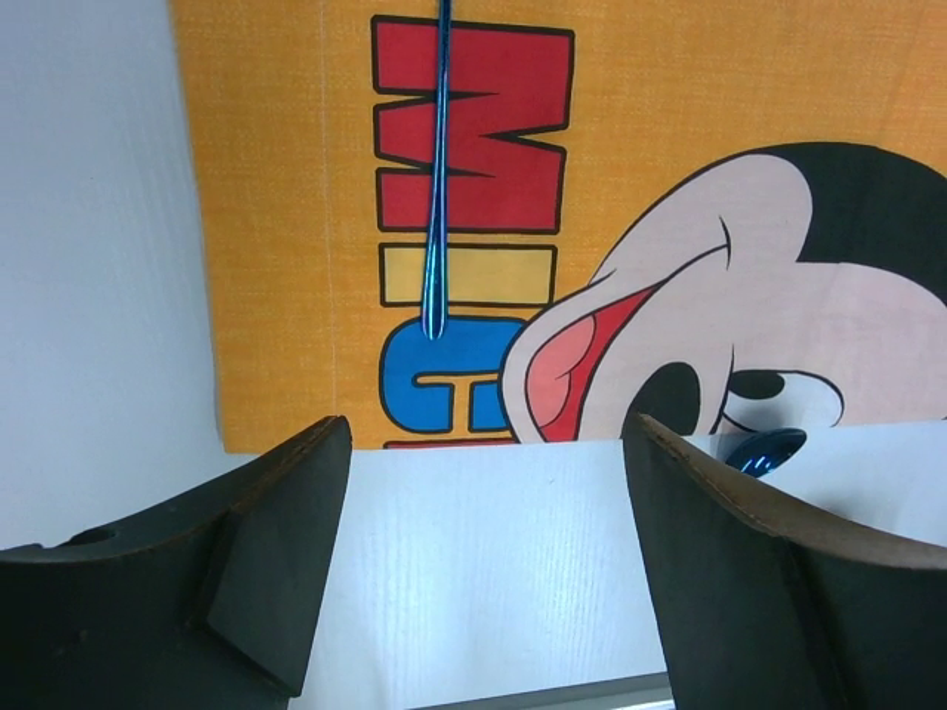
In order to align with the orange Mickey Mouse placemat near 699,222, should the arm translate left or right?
right
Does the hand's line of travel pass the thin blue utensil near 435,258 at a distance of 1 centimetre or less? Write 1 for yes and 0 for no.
0
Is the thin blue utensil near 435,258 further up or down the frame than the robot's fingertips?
up
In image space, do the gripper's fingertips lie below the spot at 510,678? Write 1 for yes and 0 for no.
0
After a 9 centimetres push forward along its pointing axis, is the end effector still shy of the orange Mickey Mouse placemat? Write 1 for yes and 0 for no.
1
